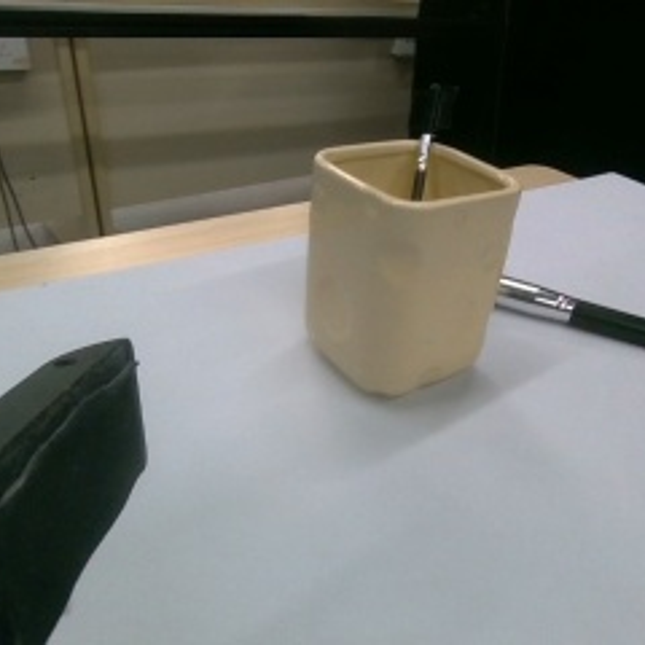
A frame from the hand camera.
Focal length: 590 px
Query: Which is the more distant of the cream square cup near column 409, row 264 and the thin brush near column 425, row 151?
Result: the thin brush
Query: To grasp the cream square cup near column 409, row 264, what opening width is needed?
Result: 4 in
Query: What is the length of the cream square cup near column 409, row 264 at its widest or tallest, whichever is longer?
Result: 6 in
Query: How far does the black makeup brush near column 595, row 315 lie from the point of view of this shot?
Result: 14 in
